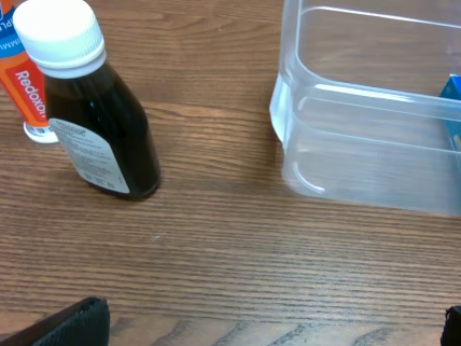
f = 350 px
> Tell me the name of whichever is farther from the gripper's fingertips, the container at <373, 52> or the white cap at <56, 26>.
The container.
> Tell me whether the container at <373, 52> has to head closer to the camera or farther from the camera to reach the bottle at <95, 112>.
Closer.
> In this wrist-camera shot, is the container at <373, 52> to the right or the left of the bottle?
Right.
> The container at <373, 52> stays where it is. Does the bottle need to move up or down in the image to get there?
Up.
